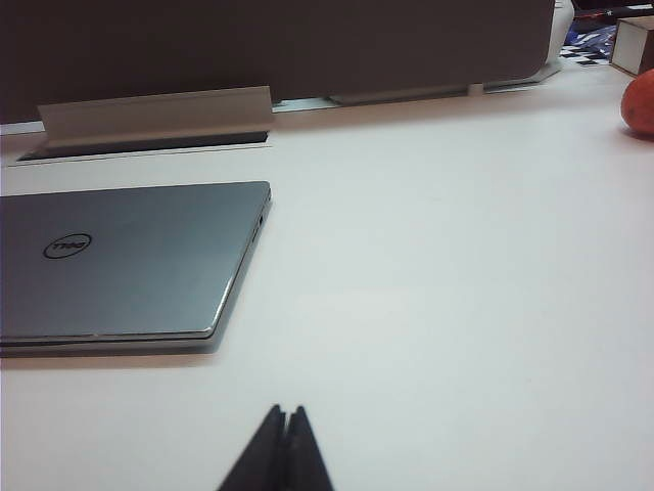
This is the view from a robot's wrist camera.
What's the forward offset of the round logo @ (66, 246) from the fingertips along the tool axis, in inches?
Approx. 11.1 in.

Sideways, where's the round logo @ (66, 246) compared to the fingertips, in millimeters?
231 mm left.

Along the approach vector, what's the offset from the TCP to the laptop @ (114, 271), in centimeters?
Approx. 23.8 cm.

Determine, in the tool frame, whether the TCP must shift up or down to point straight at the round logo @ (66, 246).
Down.

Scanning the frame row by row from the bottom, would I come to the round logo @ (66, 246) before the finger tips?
No.

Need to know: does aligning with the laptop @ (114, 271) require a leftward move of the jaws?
Yes.

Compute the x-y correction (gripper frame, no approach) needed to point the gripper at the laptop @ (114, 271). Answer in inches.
6.6 in left, 5.1 in down.

